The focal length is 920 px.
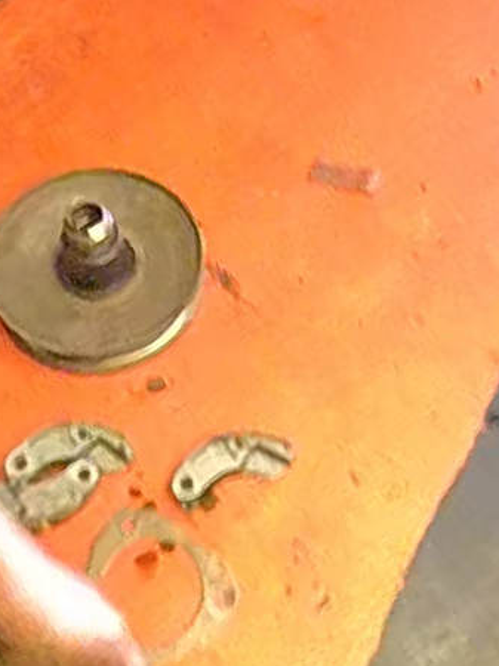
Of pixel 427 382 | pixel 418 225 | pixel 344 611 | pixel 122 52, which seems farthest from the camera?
pixel 122 52

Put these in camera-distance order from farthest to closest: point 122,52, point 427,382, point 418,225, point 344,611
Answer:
point 122,52
point 418,225
point 427,382
point 344,611

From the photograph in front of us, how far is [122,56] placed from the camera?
2.742 feet

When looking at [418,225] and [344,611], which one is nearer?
[344,611]

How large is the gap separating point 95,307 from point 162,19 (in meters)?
0.33

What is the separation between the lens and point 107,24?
2.798ft

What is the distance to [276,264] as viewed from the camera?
2.416ft

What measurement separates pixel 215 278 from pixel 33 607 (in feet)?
1.14

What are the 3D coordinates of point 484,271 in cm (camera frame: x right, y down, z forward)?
(18.7, -4.9, 73.3)

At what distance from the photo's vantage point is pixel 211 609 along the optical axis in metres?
0.61

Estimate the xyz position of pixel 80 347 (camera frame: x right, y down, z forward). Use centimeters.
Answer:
(-12.5, 1.0, 68.6)

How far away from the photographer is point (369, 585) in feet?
2.03

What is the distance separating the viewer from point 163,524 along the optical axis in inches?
25.16

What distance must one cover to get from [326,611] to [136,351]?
226 mm

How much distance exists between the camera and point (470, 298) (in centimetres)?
71.9

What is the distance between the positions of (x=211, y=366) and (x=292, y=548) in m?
0.14

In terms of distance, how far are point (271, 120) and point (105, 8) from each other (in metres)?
0.21

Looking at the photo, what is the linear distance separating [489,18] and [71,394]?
0.54 meters

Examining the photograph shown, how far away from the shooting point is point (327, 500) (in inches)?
25.37

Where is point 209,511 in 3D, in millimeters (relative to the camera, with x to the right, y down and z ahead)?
(-27, 121, 642)

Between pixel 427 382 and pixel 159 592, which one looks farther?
pixel 427 382

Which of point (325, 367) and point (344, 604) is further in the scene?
point (325, 367)

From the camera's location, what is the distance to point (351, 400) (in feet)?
2.21
